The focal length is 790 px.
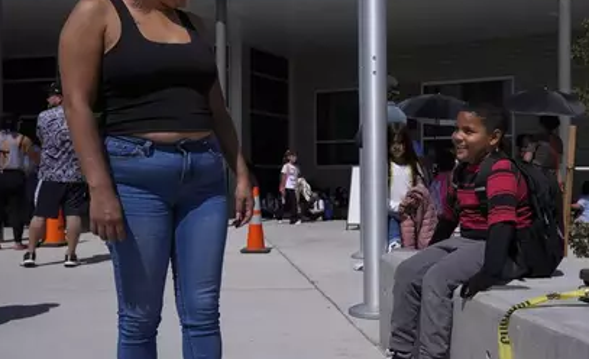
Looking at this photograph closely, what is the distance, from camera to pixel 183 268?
2.97m

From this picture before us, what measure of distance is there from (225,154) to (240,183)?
0.13m

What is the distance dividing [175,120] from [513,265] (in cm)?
171

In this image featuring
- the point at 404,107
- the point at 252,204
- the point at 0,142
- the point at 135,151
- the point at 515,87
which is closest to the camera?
the point at 135,151

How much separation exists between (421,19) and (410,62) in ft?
10.4

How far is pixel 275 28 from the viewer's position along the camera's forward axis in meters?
17.5

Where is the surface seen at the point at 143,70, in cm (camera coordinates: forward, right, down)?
(279, -52, -38)

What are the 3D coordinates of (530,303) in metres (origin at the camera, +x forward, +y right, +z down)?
(2.93, 0.89, 0.47)

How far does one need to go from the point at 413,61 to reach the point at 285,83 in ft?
12.1

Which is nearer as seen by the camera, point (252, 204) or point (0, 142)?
point (252, 204)

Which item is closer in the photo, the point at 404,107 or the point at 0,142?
the point at 0,142

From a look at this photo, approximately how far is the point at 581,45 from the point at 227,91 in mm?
8104

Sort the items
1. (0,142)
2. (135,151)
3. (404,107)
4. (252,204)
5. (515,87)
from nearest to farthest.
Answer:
1. (135,151)
2. (252,204)
3. (0,142)
4. (404,107)
5. (515,87)

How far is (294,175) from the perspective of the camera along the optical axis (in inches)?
631

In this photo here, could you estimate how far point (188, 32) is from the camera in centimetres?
304

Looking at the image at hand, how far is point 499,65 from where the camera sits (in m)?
18.3

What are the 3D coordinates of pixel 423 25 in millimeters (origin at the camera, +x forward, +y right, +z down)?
(17074, 2801, -3353)

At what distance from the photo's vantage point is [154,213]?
286 cm

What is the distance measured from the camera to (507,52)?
18.2m

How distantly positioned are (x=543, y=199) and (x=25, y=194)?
8.57 meters

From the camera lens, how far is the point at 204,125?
9.74ft

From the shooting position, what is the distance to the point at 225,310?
617 centimetres

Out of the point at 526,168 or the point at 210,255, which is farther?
the point at 526,168
